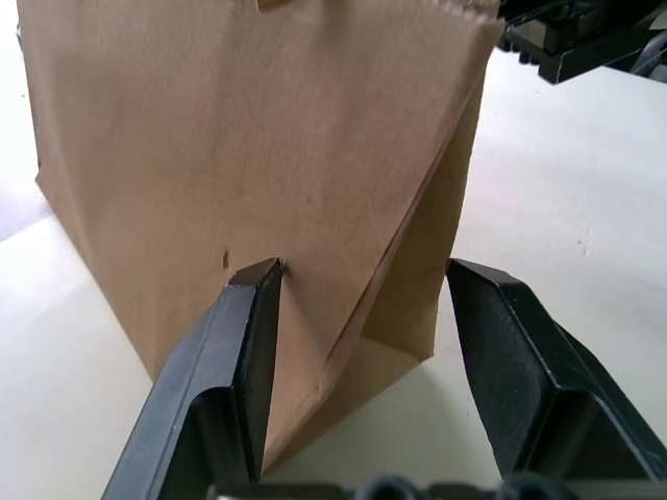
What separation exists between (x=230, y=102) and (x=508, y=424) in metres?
0.095

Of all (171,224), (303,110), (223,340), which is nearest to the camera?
(223,340)

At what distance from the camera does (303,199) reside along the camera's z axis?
0.313 feet

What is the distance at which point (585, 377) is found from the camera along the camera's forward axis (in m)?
0.062

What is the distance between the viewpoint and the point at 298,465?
13.3 cm

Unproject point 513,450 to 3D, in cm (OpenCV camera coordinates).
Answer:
(3.1, 3.3, 6.9)

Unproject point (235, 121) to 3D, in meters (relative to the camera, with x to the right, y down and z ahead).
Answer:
(-0.025, -0.034, 0.106)

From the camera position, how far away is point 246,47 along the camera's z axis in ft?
0.327

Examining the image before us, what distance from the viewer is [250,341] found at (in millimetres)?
67

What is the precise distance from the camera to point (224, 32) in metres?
0.103

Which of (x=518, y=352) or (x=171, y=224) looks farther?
(x=171, y=224)

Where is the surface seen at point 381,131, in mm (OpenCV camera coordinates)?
(10, -24, 81)

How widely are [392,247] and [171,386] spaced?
0.048m

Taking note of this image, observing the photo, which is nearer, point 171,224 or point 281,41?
point 281,41

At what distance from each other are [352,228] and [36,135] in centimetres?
21.1

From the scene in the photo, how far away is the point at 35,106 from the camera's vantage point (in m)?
0.206

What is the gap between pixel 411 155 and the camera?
0.078 meters

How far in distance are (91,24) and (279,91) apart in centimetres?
9.6

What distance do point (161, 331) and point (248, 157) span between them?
0.080m

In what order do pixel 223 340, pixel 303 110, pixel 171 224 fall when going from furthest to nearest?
pixel 171 224 → pixel 303 110 → pixel 223 340

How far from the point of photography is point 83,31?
0.483 ft

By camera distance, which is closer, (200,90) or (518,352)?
(518,352)
